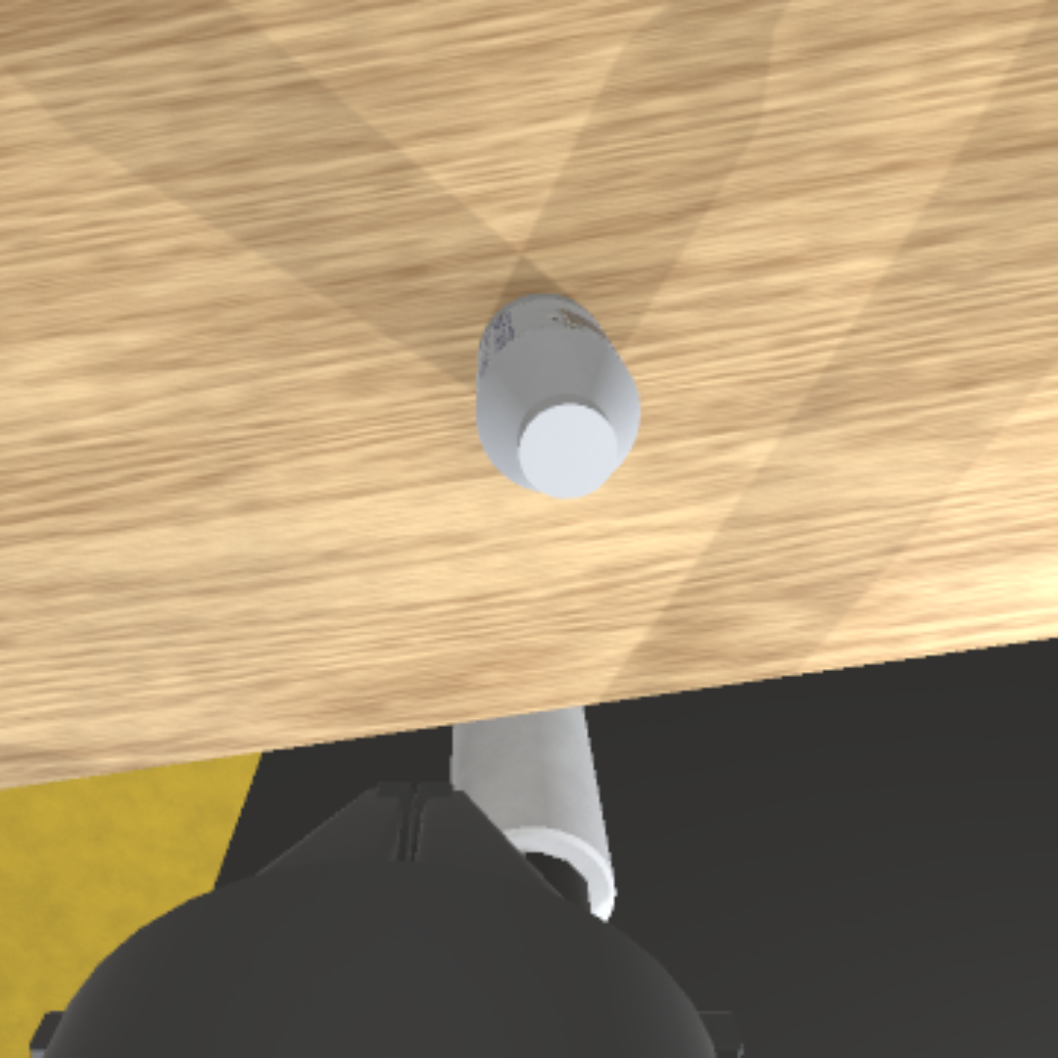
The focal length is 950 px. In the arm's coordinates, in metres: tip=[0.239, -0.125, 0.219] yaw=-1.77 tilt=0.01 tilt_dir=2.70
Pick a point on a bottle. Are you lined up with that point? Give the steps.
Bottle: pixel (553, 398)
Going straight down, the gripper lands at: (455, 424)
Gap right in the picture: about 0.033 m
Gap up in the picture: about 0.044 m
Picture right, in the arm's axes = (cos(yaw), sin(yaw)) = (cos(-1.77), sin(-1.77)) = (-0.198, -0.980)
Picture up, in the arm's axes = (-sin(yaw), cos(yaw)) = (0.980, -0.198)
Move = gap right * picture right + gap up * picture up = 0.033 * (-0.198, -0.980) + 0.044 * (0.980, -0.198) = (0.037, -0.041) m
New position = tip + move = (0.239, -0.125) + (0.037, -0.041) = (0.276, -0.166) m
Distance to move = sqrt(0.037^2 + (-0.041)^2) = 0.055 m
Lined up (within 0.02 m)? 0.055 >= 0.02, so no
